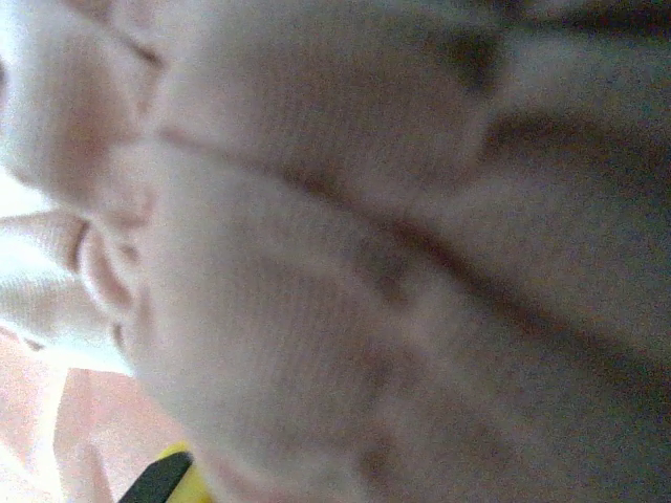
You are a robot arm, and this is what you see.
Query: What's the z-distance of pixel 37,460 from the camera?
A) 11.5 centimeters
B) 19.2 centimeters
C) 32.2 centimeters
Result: B
